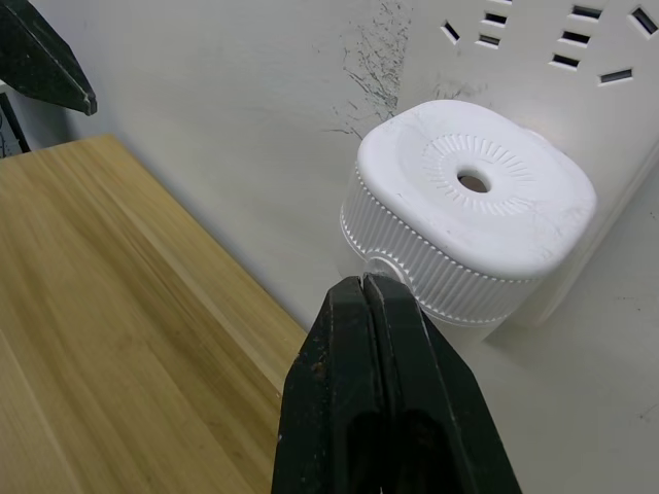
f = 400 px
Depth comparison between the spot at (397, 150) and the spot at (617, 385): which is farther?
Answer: the spot at (617, 385)
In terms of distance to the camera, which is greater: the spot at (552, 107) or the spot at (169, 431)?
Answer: the spot at (169, 431)
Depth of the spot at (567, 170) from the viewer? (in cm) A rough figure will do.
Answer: 11 cm
